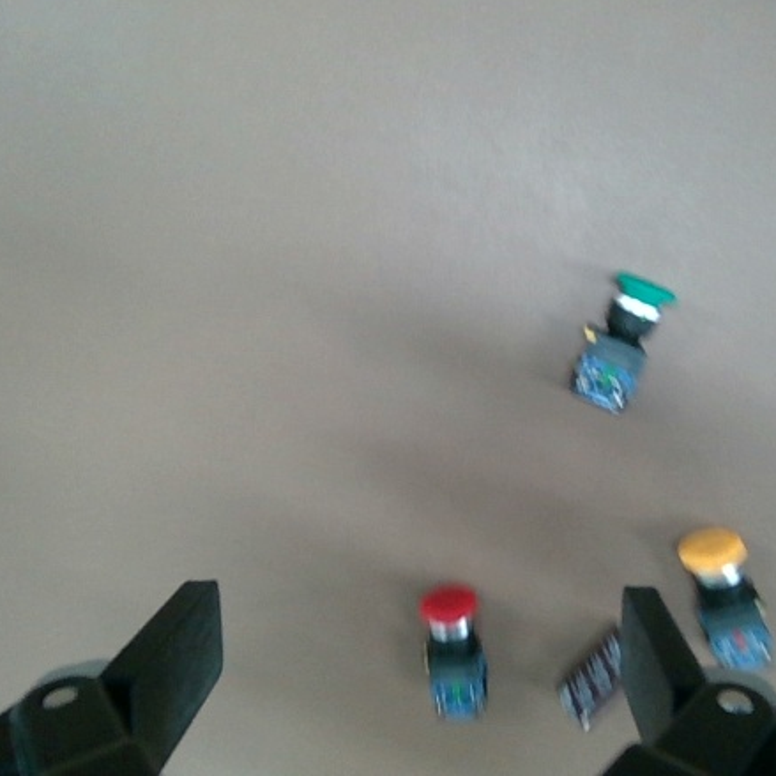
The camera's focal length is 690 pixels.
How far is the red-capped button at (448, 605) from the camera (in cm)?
44.8
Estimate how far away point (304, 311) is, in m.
0.449
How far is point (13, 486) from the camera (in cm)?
49.5
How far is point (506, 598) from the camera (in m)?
0.457
